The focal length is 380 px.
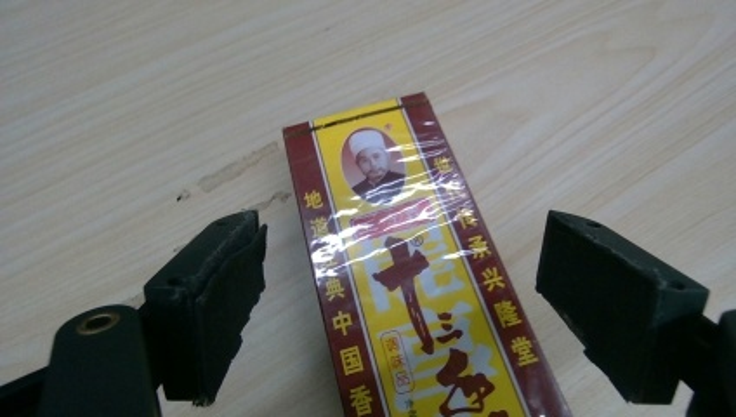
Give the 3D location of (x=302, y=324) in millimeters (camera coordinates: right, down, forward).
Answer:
(-24, 43, 140)

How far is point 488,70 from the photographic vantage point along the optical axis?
0.187 meters

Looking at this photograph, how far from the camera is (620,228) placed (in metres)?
0.147

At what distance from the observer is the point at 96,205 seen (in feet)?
0.556

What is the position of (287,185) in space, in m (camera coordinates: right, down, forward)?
(-0.036, -0.011, 0.167)

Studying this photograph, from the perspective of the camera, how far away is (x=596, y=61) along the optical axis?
18.4 centimetres

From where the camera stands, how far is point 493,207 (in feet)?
0.506

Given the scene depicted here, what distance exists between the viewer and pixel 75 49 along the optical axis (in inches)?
8.49

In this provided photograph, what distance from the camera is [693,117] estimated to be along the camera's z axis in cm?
16.6

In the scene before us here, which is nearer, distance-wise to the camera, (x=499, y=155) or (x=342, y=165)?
(x=342, y=165)

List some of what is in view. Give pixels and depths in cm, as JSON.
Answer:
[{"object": "box", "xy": [408, 287], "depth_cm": 11.6}]

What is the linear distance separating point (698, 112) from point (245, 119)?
0.684 feet

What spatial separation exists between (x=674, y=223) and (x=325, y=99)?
0.158 metres

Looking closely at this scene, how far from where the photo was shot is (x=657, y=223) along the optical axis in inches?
5.76

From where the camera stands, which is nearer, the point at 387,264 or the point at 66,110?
the point at 387,264

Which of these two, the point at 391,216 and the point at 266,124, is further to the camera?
the point at 266,124

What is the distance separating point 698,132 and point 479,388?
151 mm

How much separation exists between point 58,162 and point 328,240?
0.503 feet
